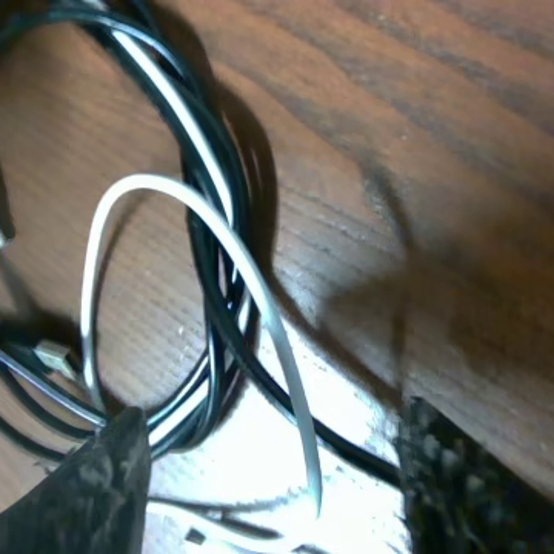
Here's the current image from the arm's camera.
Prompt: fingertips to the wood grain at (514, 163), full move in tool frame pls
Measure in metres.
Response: It's 0.053 m right, 0.049 m up and 0.033 m forward.

